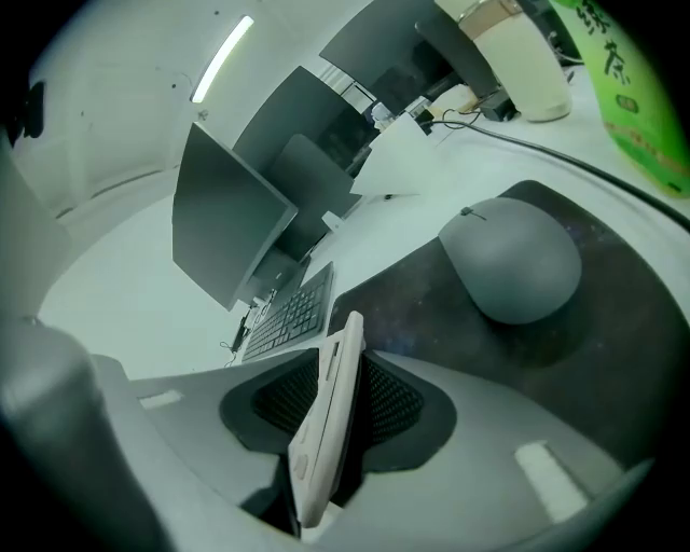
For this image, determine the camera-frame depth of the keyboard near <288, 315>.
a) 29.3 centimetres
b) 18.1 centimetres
a
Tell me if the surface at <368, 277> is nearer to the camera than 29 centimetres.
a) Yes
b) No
a
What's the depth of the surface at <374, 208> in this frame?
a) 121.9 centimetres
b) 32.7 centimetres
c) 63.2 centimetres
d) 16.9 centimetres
b
